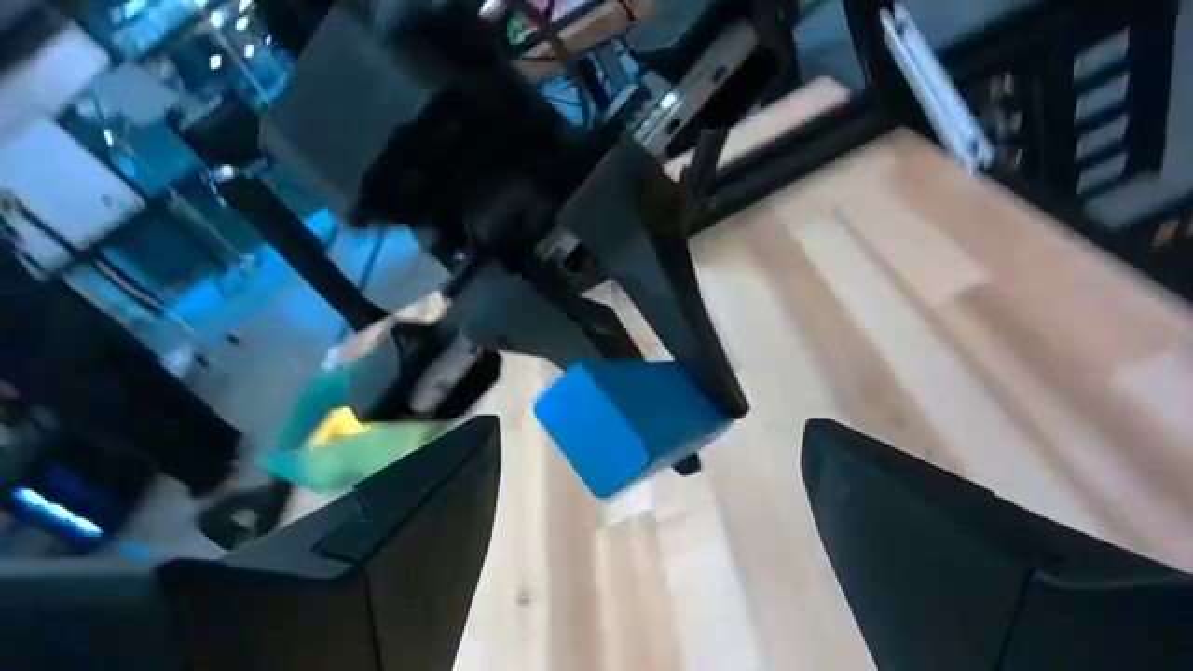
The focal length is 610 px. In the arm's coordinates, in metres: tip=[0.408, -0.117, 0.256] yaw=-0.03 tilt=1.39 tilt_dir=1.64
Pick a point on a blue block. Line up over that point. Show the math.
Blue block: at (625, 427)
Going straight down, the gripper lands at: (657, 446)
Gap right in the image: about -0.005 m
Gap up in the image: about 0.005 m
Image right, in the arm's axes = (cos(yaw), sin(yaw)) = (cos(-0.03), sin(-0.03)) = (1.000, -0.030)
Image up, in the arm's axes = (-sin(yaw), cos(yaw)) = (0.030, 1.000)
Move = gap right * image right + gap up * image up = -0.005 * (1.000, -0.030) + 0.005 * (0.030, 1.000) = (-0.005, 0.005) m
Goal = tip + move = (0.408, -0.117) + (-0.005, 0.005) = (0.403, -0.112) m
Distance to move = sqrt((-0.005)^2 + 0.005^2) = 0.007 m
Lined up to begin with (within 0.02 m)? 0.007 < 0.02, so yes
